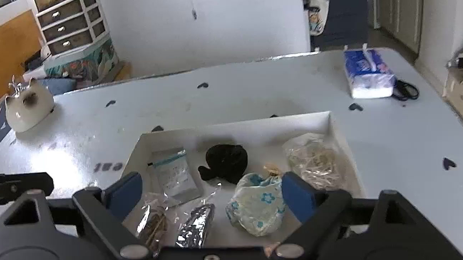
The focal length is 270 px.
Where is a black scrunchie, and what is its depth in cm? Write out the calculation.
Location: (227, 161)
Edges: (206, 161), (247, 165)
Size in the image = sqrt((247 - 206)^2 + (165 - 161)^2) = 41 px
Real size: about 6.1 cm
Distance = focal length * real size / size in the image = 270 * 6.1 / 41 = 40.2 cm
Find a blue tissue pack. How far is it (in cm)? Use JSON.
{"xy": [369, 77], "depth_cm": 43.8}
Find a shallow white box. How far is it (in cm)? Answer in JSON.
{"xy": [262, 138], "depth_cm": 42.2}
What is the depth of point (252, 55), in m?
1.516
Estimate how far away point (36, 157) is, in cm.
54.8
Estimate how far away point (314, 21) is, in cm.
139.2
